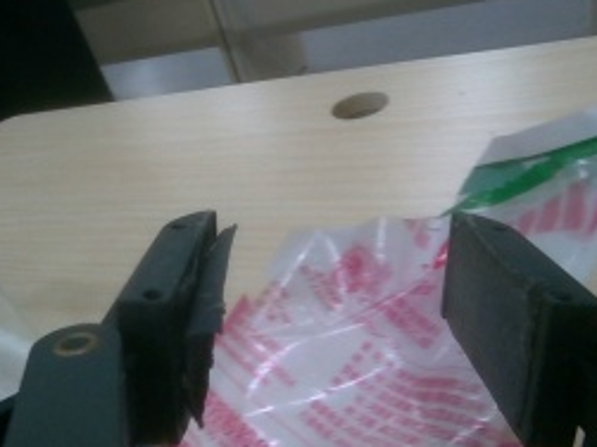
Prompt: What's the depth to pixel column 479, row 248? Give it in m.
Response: 0.091 m

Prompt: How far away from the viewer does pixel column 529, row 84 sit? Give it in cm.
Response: 40.1 cm

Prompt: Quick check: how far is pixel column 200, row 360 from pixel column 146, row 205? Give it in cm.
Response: 35.0 cm

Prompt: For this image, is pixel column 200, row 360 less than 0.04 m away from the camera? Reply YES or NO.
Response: NO

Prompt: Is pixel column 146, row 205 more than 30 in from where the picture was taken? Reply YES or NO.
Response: NO

